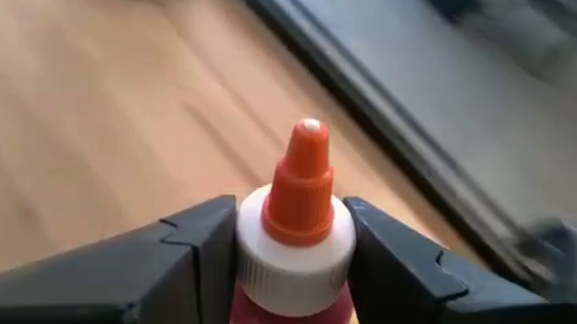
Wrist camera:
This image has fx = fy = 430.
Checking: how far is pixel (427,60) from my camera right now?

223 cm

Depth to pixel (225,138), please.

34 cm

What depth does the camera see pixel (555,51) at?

274 cm

